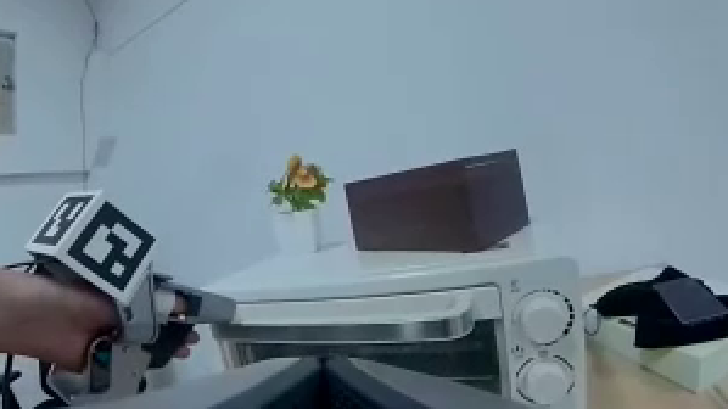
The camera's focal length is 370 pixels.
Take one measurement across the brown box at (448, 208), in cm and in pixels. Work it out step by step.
Real size ≈ 22.5 cm
Endpoints: (351, 228), (523, 193)
Apparent size = sqrt((523 - 351)^2 + (228 - 193)^2) = 176 px
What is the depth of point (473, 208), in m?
0.359
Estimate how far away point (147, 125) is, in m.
1.670
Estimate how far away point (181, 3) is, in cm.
154.8
